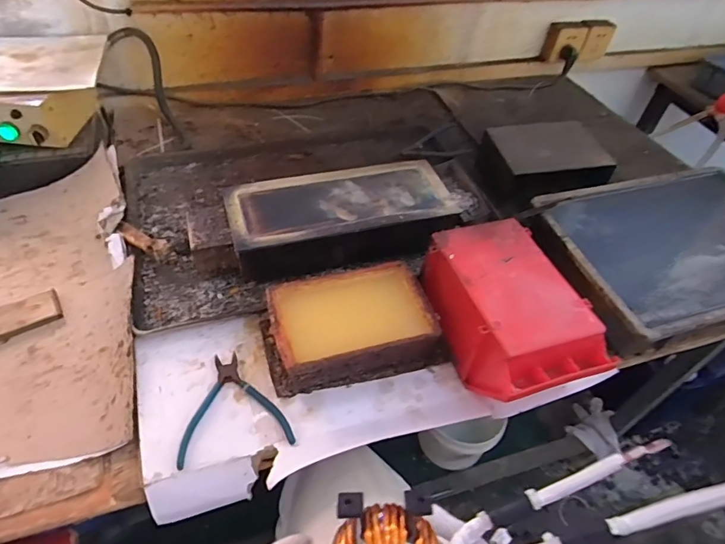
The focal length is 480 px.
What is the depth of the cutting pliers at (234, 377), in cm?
57.4
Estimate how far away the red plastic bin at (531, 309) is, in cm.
62.0
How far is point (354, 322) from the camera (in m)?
0.592
